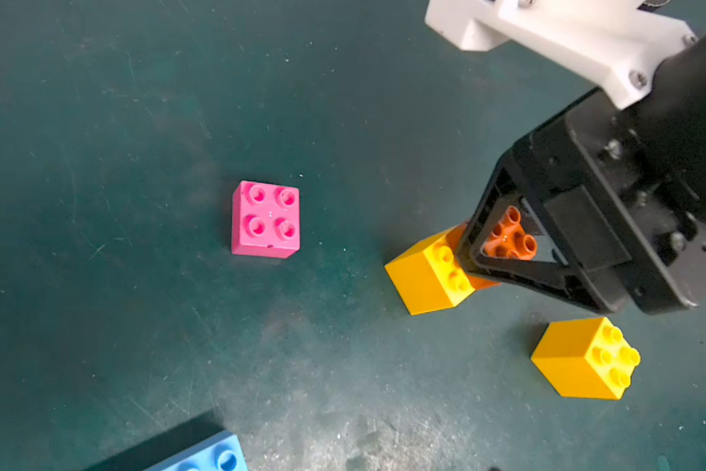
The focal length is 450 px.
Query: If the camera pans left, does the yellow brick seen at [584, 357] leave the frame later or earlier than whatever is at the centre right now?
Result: earlier
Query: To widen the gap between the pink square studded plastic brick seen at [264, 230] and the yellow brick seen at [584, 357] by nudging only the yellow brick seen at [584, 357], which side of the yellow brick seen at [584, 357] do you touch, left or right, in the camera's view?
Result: left
